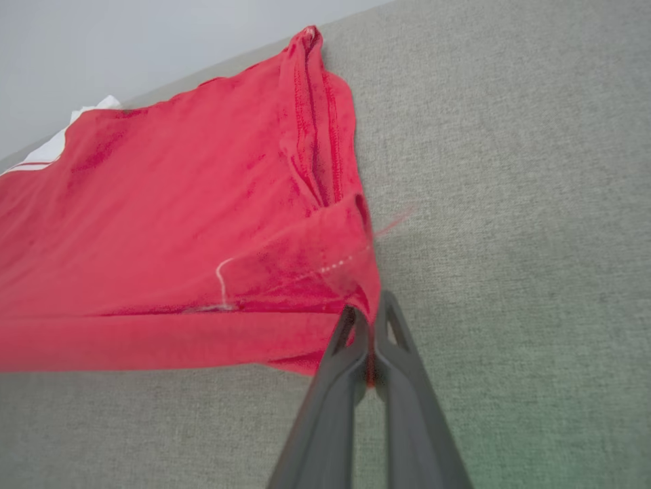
[request] Camera distance of the garment at pixel (155, 223)? In centimetres, please.
[reply] Looks like 22.7 cm.
[request] Along the viewing direction, how far away is the spot at (531, 407)? In centimetres, please.
[reply] Estimated at 11.3 cm.
[request] For this image, determine the depth of the spot at (426, 89). In centimetres, please.
[reply] Roughly 20.7 cm from the viewpoint.
[request] depth of the spot at (556, 314)
In centimetres, please.
[reply] 12.0 cm.
[request] So which is further, the spot at (368, 92) or the spot at (229, 287)?
[reply] The spot at (368, 92), it's more distant.
[request] Relative to the camera, is the spot at (60, 267) farther off than the spot at (190, 468)? (Y/N)
[reply] Y
